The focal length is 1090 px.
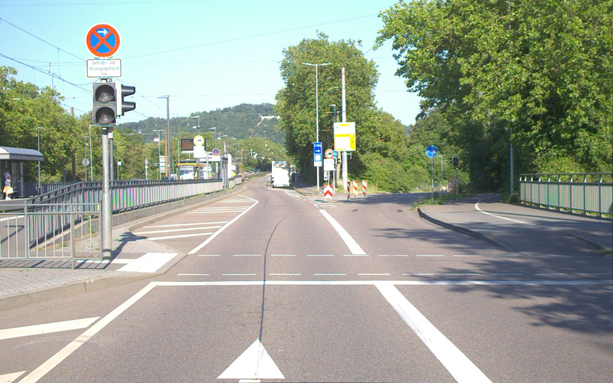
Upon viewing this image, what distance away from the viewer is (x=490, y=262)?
19.5 meters

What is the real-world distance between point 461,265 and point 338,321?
761 centimetres

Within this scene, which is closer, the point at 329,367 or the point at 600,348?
the point at 329,367

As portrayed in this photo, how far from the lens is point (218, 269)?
710 inches

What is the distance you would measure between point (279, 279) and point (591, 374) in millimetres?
8052

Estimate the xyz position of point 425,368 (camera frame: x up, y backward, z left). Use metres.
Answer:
(-1.44, -8.80, -0.97)

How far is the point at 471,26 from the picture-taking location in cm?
4703

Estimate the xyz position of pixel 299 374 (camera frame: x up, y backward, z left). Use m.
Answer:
(-1.44, -8.50, 0.03)

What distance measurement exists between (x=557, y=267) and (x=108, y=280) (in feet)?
25.7

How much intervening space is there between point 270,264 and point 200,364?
981 centimetres

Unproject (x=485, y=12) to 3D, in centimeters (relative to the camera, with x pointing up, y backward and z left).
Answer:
(753, -4738, -784)

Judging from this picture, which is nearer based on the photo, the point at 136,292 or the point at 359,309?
the point at 359,309

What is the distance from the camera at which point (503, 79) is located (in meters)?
44.1

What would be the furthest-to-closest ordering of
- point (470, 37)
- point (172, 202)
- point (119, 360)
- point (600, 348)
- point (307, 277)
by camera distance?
point (470, 37) > point (172, 202) > point (307, 277) > point (600, 348) > point (119, 360)

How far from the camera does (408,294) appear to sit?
1434 cm

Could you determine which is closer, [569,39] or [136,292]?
[136,292]

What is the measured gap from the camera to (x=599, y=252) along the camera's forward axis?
73.1ft

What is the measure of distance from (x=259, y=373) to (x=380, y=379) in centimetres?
96

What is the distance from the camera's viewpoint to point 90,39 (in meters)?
18.5

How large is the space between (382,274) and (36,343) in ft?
26.0

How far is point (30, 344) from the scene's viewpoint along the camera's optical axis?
9.93m

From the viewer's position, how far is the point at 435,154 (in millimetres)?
55190

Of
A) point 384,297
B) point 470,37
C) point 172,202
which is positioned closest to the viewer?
point 384,297
